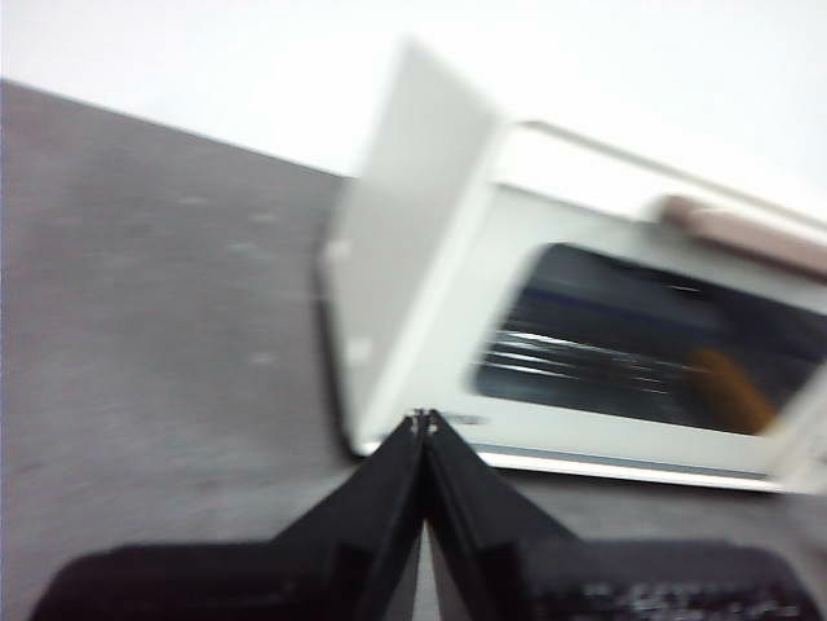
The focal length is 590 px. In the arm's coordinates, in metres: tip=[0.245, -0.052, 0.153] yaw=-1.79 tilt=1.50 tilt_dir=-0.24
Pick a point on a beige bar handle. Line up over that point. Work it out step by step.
Beige bar handle: at (733, 232)
Spot straight below the gripper: below the picture
Error right in the picture: about 0.120 m
Error up in the picture: about 0.139 m
Picture right, in the arm's axes = (cos(yaw), sin(yaw)) = (cos(-1.79), sin(-1.79)) = (-0.217, -0.976)
Picture up, in the arm's axes = (-sin(yaw), cos(yaw)) = (0.976, -0.217)
Move = error right * picture right + error up * picture up = 0.120 * (-0.217, -0.976) + 0.139 * (0.976, -0.217) = (0.110, -0.147) m
New position = tip + move = (0.245, -0.052) + (0.110, -0.147) = (0.355, -0.199) m
Length of the move = sqrt(0.110^2 + (-0.147)^2) = 0.184 m
Lined up before moving (within 0.02 m)? 0.184 >= 0.02, so no
